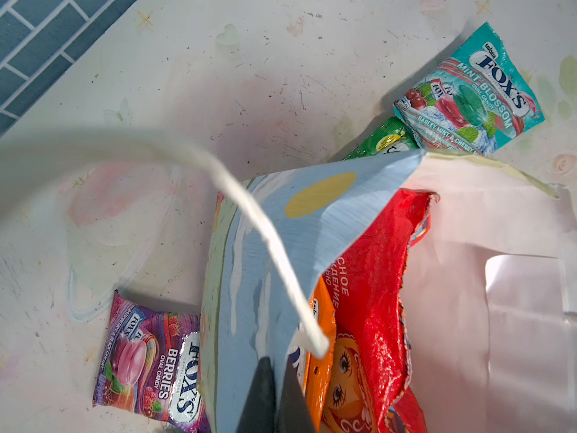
Looking at this image, which object is farther from the gripper's fingertips: the teal pack seen at x=472, y=106 or the paper bag seen at x=499, y=271?
Options: the teal pack | the paper bag
Answer: the teal pack
right or left: which way should the red pack seen at x=370, y=378 be moved, in this photo, to come into line with the gripper?
Options: right | left
Answer: left
is the teal pack seen at x=472, y=106 closer to the camera than the red pack seen at x=370, y=378 or farther? one word please
Options: closer | farther
Answer: farther
